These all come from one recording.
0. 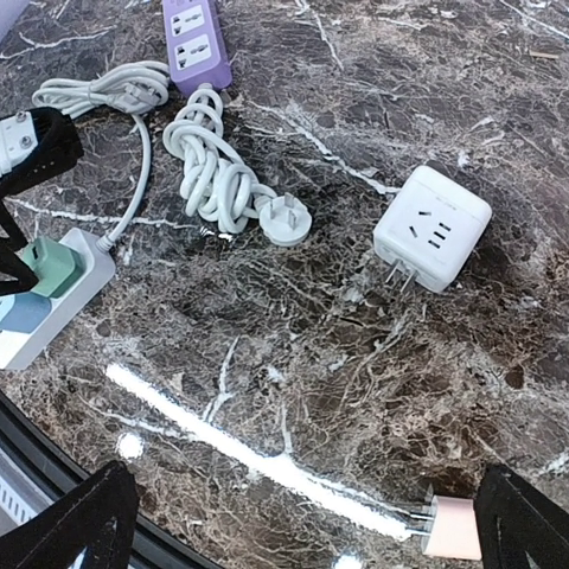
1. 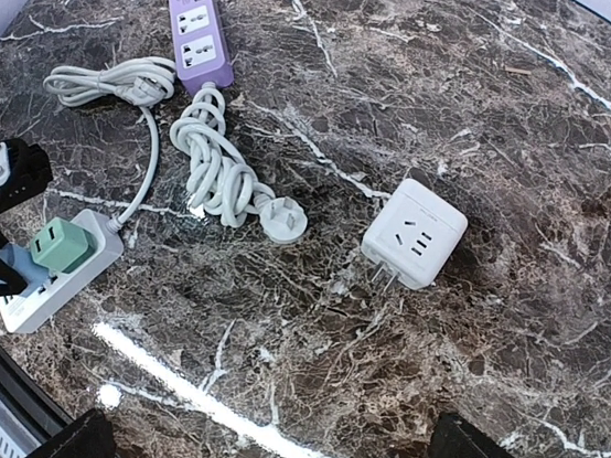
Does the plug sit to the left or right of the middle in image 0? Right
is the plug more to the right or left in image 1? Right
